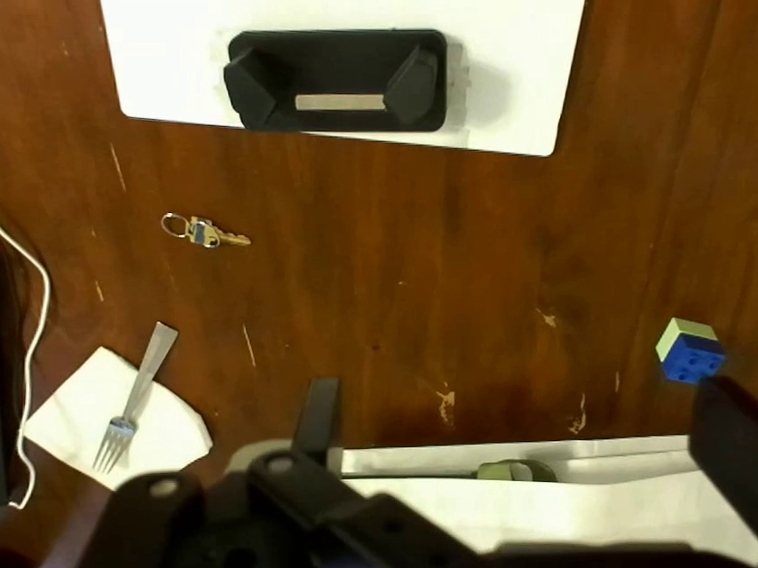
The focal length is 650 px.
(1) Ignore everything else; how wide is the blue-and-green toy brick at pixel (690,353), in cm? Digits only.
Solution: 5.2
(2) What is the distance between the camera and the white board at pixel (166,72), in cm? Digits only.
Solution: 43.7
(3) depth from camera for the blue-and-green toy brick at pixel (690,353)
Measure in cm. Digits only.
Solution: 48.9
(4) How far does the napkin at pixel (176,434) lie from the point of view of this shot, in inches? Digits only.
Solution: 25.4
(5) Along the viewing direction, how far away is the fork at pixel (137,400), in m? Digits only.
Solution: 0.625
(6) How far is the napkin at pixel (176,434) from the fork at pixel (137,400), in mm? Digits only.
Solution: 52
